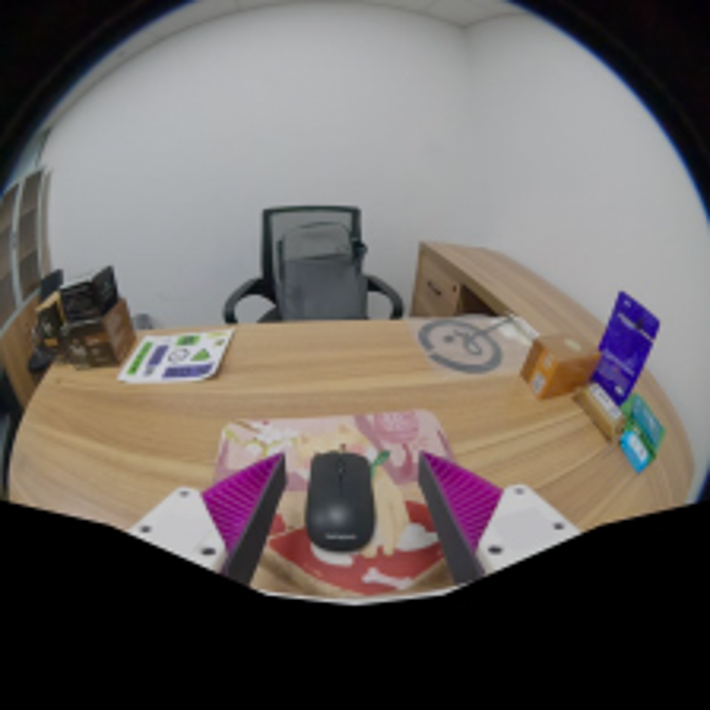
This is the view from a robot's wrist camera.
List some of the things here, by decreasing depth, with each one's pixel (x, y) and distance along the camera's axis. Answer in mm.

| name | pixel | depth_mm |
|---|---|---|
| wooden cabinet | [442, 290] | 1043 |
| black office chair | [280, 223] | 1036 |
| gray backpack | [318, 264] | 988 |
| white sticker sheet | [172, 356] | 395 |
| brown box | [562, 362] | 320 |
| black computer mouse | [337, 508] | 198 |
| pink mouse pad | [407, 556] | 189 |

